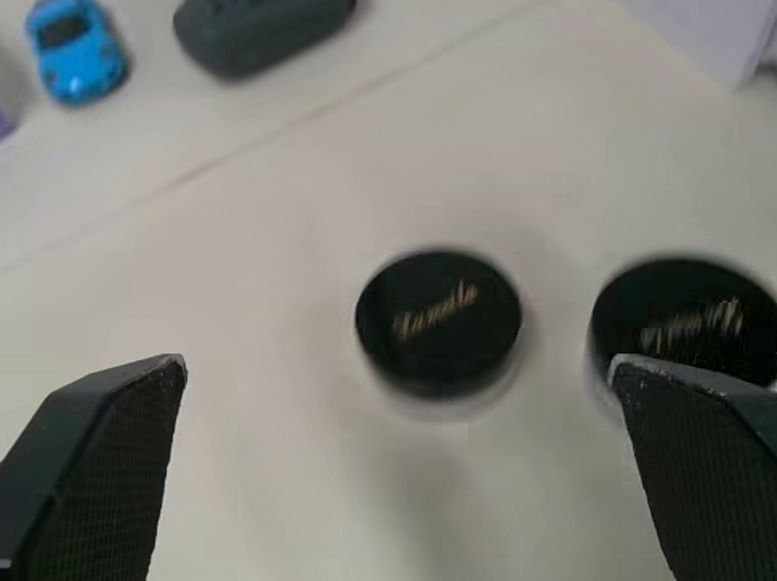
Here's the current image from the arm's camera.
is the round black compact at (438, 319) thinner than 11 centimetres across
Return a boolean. True
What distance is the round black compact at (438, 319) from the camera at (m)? Estimated at 0.195 metres.
